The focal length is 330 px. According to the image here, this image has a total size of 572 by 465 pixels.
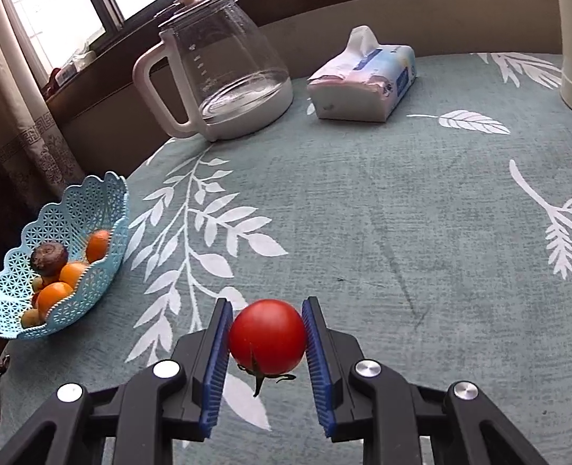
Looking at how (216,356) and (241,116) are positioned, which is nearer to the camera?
(216,356)

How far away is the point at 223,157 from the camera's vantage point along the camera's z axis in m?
0.38

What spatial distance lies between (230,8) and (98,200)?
0.950 feet

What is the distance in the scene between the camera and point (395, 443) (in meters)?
0.05

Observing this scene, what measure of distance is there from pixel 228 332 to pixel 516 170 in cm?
23.2

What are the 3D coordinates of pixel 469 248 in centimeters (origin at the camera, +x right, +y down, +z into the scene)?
(11.4, 1.0, 18.0)

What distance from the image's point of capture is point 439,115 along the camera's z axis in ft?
0.95

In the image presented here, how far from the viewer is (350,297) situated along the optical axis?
191mm

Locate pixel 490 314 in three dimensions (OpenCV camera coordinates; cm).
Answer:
(11.0, 4.4, 14.7)

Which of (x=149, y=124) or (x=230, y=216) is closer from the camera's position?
(x=230, y=216)

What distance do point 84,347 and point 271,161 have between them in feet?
0.83

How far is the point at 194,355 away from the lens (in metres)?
0.09

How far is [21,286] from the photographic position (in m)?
0.29

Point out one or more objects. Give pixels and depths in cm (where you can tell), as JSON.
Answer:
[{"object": "red tomato", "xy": [268, 336], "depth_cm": 10.2}, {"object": "glass kettle", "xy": [223, 71]}, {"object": "table", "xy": [429, 246], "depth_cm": 19.3}]

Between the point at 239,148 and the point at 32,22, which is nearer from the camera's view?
the point at 239,148

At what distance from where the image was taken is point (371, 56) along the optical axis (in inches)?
13.08

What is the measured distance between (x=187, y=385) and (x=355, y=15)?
0.58m

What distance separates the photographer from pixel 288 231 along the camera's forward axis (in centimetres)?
24.8
